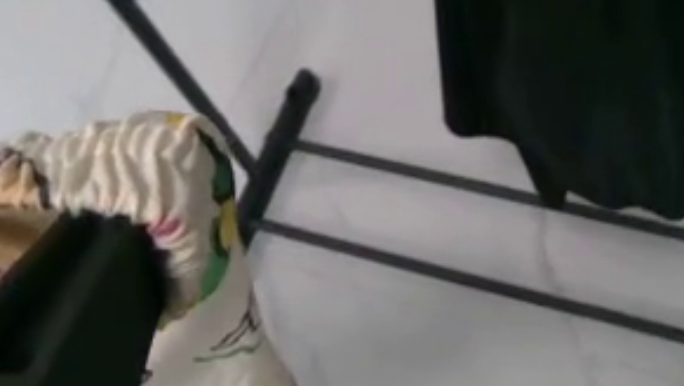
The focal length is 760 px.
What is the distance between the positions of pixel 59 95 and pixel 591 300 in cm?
97.1

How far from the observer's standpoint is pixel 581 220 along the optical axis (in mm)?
1071

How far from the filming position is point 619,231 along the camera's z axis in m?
1.049

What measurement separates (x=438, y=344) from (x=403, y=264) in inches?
5.06

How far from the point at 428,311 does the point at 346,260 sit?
149 millimetres

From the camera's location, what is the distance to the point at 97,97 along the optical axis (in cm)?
137.2

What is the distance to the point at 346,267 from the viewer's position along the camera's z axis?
114.1 centimetres

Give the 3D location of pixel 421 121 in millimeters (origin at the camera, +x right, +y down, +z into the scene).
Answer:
(131, -115, 1202)

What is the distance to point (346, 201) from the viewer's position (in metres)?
1.184

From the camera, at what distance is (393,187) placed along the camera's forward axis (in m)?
1.171

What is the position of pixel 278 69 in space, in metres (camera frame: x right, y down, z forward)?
(-0.103, -0.212, 1.310)

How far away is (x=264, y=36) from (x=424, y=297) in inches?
21.75

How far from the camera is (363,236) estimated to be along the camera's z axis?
45.40 inches

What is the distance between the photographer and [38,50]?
1.448 meters

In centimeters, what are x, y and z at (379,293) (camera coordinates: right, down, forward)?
(5.9, 14.4, 111.4)

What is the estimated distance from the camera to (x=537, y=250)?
1074mm
